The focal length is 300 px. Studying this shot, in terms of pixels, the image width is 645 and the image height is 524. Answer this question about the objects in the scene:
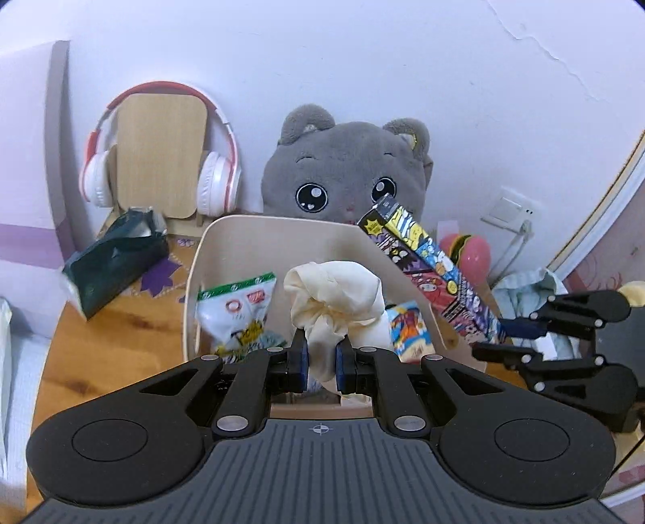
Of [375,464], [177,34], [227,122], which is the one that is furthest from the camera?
[227,122]

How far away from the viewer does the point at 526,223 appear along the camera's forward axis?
1.944 feet

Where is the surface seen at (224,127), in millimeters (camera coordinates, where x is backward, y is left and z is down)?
(-375, 142, -206)

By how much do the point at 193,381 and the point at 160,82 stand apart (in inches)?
15.23

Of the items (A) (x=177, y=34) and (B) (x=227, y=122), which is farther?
(B) (x=227, y=122)

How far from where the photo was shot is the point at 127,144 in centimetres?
31.8

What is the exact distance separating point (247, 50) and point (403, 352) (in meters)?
0.44

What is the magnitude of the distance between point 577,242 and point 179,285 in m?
0.97

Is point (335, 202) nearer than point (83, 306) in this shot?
No

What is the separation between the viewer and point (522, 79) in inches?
13.83

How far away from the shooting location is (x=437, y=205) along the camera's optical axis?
21.75 inches

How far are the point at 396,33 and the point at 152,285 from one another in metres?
0.50

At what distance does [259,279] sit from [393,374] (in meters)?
0.27

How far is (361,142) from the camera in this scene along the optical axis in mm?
391

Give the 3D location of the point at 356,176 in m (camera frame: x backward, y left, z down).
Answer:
(-0.412, -0.046, -0.136)

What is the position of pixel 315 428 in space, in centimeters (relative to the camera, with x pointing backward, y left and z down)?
(-6.1, 0.2, 3.5)

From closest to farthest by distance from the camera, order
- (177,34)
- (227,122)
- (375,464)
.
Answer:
(375,464) → (177,34) → (227,122)

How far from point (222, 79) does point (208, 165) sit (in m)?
0.13

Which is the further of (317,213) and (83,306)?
(317,213)

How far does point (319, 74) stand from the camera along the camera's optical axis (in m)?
0.37

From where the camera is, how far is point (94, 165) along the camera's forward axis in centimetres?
31.5

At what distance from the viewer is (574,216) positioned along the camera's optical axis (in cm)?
58.5

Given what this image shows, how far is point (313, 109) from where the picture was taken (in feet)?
1.20
